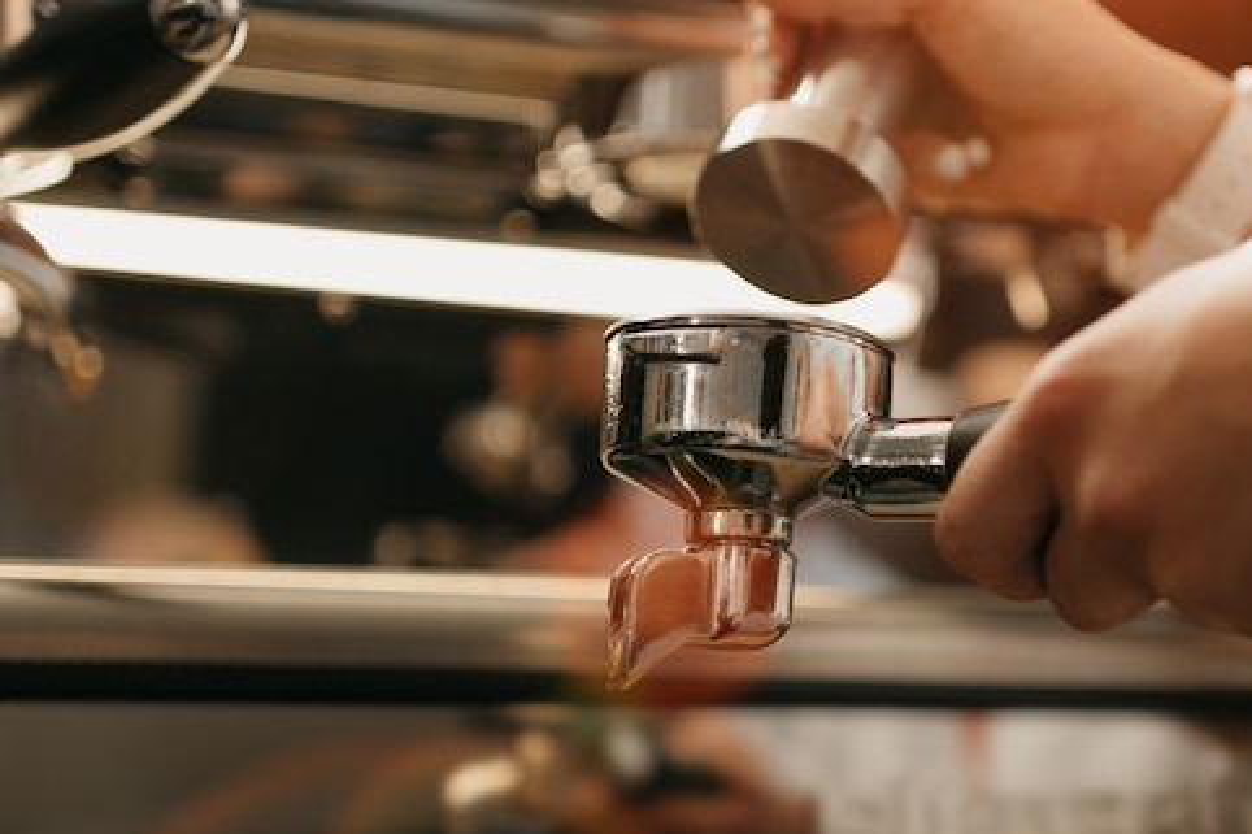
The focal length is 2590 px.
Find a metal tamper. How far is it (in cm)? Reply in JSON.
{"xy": [814, 172], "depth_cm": 65.9}
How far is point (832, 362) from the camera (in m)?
0.561
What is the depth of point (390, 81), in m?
0.920
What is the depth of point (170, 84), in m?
0.631
